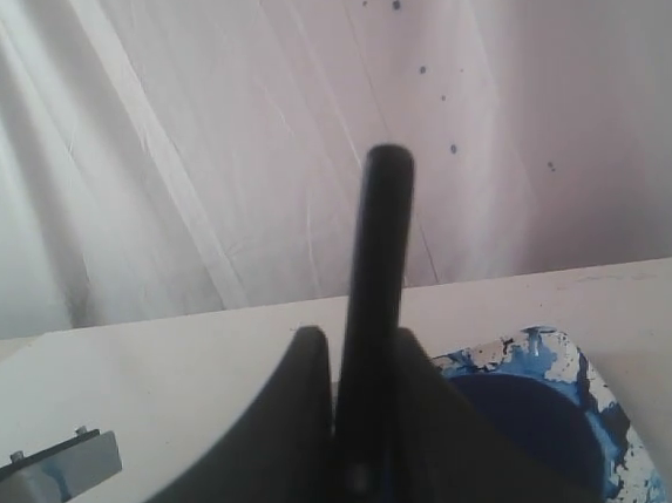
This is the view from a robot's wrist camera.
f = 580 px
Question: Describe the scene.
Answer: A blurry dark upright rod and dark gripper-like shapes fill the foreground, in front of a pale flat surface. On the surface are a dark blue round shape with a blotchy blue and white border and, at the lower left, a grey metallic-looking object. A pale sheet hangs in folds behind.

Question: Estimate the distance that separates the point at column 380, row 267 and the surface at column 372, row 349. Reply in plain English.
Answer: My estimate is 1.5 centimetres.

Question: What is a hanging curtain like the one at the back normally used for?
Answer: Screening off an area

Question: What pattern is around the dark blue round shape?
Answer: Irregular blue and white blotches

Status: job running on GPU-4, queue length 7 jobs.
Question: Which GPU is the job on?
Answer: GPU-4

